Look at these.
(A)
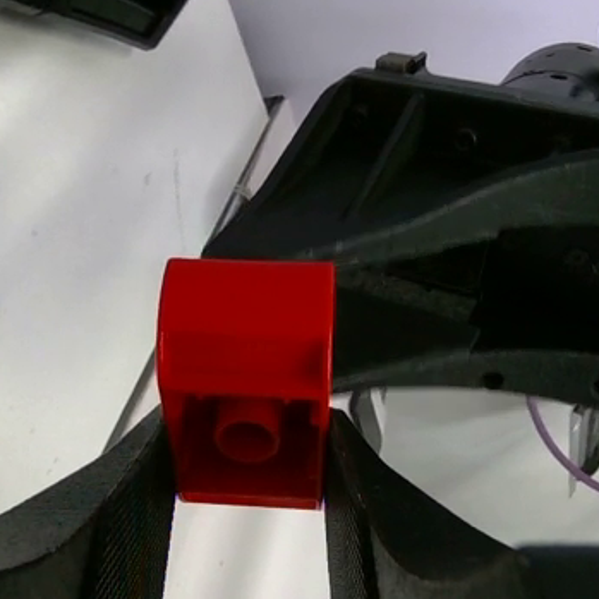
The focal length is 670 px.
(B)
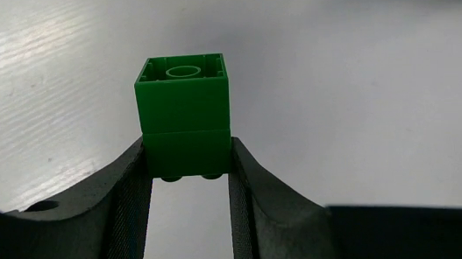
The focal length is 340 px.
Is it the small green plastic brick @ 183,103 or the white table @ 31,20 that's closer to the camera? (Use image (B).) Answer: The small green plastic brick.
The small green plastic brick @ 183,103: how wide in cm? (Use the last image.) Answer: 3.2 centimetres.
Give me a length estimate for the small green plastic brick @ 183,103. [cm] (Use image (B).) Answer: 5.0 centimetres.
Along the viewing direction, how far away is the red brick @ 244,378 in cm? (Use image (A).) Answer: 12.2 centimetres.
